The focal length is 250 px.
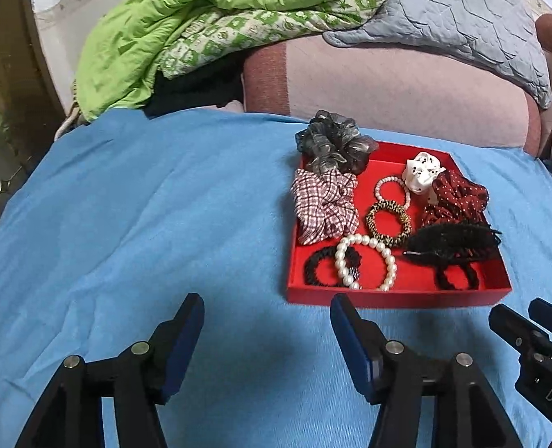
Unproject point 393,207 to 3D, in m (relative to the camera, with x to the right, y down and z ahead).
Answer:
(0.137, -0.021, 0.272)

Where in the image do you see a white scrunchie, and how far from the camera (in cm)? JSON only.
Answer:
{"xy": [422, 172], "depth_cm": 27.6}

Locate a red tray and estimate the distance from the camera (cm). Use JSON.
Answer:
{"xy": [393, 297], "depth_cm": 18.8}

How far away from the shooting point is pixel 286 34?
0.40 meters

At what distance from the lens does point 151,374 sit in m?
0.06

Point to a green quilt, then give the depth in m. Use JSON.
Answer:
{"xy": [188, 29], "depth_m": 0.423}

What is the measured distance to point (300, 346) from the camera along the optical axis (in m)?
0.19

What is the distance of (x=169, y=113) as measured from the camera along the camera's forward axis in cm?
48.6

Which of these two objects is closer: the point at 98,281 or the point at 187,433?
the point at 187,433

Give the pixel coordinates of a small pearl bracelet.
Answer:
[391,191]

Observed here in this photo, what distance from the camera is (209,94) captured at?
1.698ft

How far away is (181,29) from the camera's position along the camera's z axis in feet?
1.40

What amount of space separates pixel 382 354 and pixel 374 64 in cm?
50.9

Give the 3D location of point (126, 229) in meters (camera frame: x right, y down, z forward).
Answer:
(-0.187, 0.005, 0.278)

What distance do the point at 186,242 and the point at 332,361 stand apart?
191 mm

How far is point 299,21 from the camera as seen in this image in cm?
37.2

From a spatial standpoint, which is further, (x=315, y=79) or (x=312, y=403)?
(x=315, y=79)

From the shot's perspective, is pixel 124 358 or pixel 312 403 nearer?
pixel 124 358

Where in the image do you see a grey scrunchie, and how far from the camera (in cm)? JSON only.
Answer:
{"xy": [334, 141], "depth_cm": 29.1}

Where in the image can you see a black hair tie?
(321, 268)

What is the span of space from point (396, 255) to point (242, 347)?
0.17 metres

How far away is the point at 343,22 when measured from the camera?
14.29 inches

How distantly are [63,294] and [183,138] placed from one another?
0.33 meters
